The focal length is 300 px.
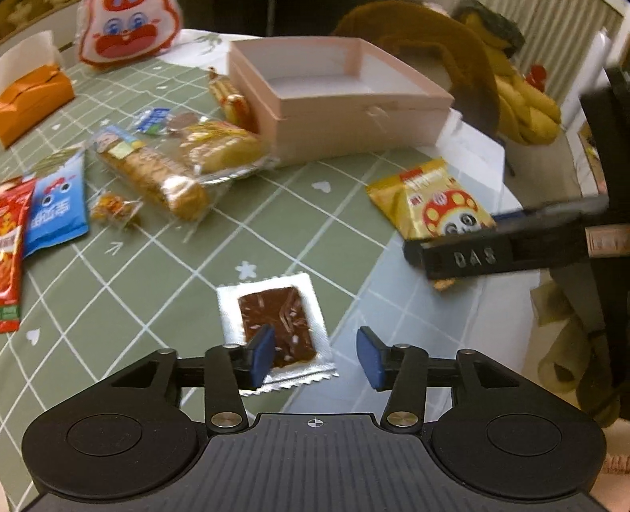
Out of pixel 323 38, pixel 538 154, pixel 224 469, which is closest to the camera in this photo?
pixel 224 469

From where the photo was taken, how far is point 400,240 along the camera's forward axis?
0.764ft

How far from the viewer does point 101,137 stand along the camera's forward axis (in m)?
0.220

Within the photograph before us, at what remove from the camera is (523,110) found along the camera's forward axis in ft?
4.144

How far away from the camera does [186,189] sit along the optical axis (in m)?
0.194

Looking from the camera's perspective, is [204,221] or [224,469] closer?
[224,469]

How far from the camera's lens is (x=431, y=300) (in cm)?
20.6

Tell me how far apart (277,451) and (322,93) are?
402 millimetres

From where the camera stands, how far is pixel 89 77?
372mm

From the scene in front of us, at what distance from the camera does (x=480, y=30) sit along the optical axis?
1.290 m

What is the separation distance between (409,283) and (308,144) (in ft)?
0.476

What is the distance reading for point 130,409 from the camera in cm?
5.6

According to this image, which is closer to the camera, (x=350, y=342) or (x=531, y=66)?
(x=350, y=342)

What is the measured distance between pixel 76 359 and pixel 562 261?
0.915 ft

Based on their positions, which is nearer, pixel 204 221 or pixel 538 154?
pixel 204 221

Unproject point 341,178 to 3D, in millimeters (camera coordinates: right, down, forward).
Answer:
(24, -69, 261)

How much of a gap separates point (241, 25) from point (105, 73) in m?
2.076

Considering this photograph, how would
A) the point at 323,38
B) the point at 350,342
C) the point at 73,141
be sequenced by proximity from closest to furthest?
the point at 350,342 → the point at 73,141 → the point at 323,38

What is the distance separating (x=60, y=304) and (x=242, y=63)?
11.07 inches

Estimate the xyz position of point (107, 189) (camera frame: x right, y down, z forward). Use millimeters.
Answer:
(-192, -62, 223)

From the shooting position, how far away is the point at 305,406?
15.6cm

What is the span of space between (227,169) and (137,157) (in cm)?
8.6

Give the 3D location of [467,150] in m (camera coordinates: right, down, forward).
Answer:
(0.197, -0.138, 0.334)
